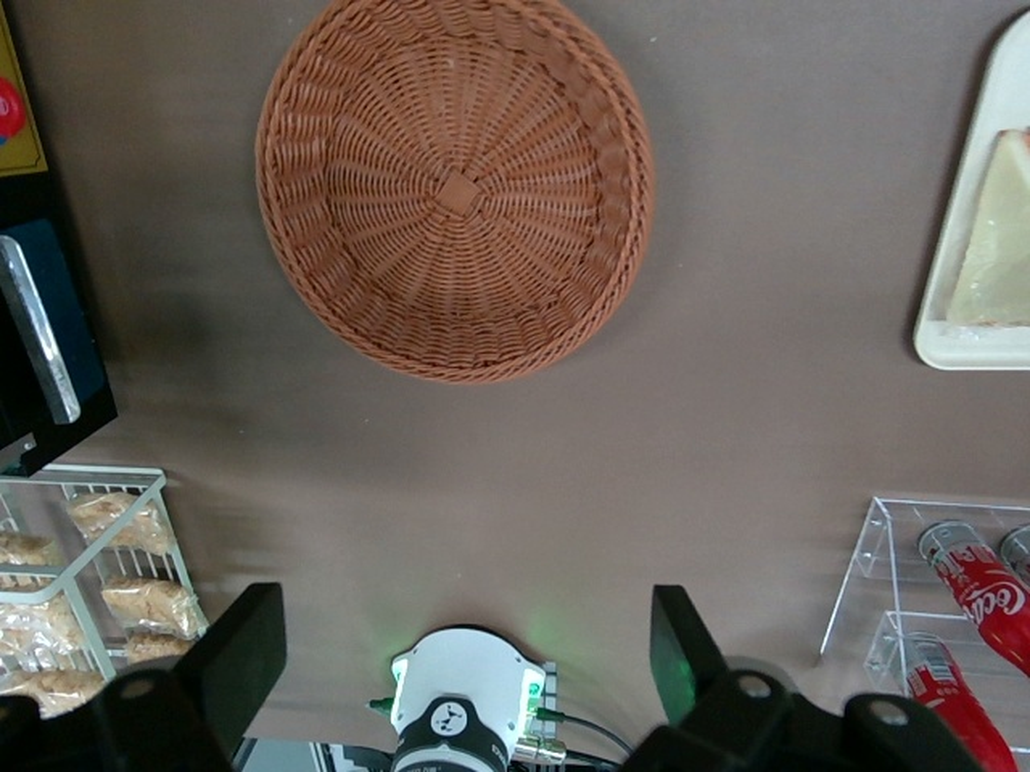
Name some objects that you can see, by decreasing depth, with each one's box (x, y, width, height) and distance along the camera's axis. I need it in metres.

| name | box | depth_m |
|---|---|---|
| plastic-wrapped bread | [126, 632, 66, 32] | 0.729 |
| plastic-wrapped bread | [101, 577, 105, 63] | 0.710 |
| white wire basket | [0, 465, 193, 215] | 0.704 |
| plastic-wrapped bread | [66, 492, 109, 63] | 0.664 |
| clear acrylic rack | [821, 497, 209, 273] | 0.652 |
| plastic-wrapped bread | [0, 531, 63, 59] | 0.603 |
| plastic-wrapped bread | [0, 671, 105, 46] | 0.591 |
| plastic-wrapped bread | [0, 593, 85, 62] | 0.546 |
| red soda bottle | [903, 634, 116, 138] | 0.532 |
| red soda bottle | [917, 521, 113, 155] | 0.530 |
| black toaster oven | [0, 6, 116, 468] | 0.490 |
| brown wicker basket | [256, 0, 397, 383] | 0.489 |
| white tray | [914, 13, 116, 357] | 0.433 |

